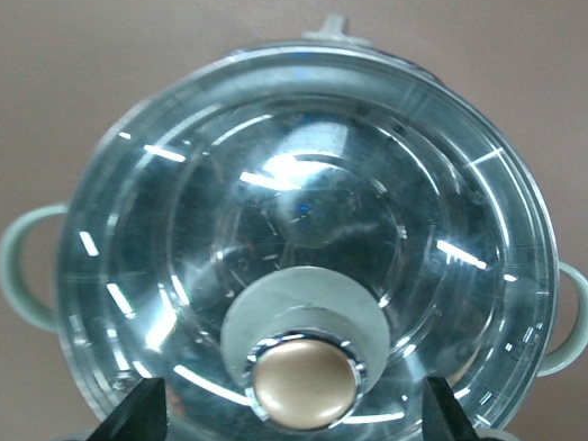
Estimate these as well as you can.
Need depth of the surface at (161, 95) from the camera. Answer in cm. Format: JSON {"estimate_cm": 18.5}
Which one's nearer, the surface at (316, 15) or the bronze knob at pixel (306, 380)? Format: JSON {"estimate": "bronze knob at pixel (306, 380)"}
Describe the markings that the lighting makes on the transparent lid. The lid is covered with bright white streaks and patches of reflected light.
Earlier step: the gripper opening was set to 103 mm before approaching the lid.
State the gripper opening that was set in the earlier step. 103 mm
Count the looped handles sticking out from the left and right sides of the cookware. There are two looped side handles.
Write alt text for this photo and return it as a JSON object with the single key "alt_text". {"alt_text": "Top-down view of a pot with pale green handles, covered by a shiny glass lid, on a brown surface, with dark gripper tips at the bottom edge."}
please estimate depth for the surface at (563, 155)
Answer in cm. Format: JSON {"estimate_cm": 31.6}
